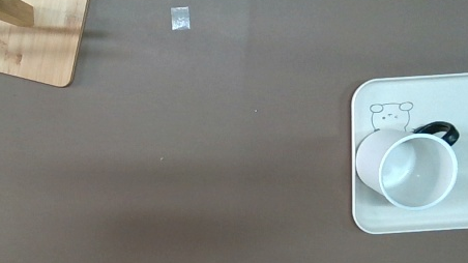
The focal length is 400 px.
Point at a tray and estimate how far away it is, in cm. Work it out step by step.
Pixel: (467, 99)
Edge pixels: (427, 75), (429, 229)
Apparent size = √((429 - 427)² + (229 - 75)²) = 154 px
Actual size ≈ 22.0 cm
Depth = focal length × actual size / apparent size = 400 × 22.0 / 154 = 57.1 cm
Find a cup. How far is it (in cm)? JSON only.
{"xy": [409, 167], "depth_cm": 56.4}
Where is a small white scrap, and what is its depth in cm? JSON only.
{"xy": [179, 13], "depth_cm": 53.8}
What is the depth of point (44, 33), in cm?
53.4
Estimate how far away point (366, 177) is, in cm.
53.3
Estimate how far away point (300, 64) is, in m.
0.546
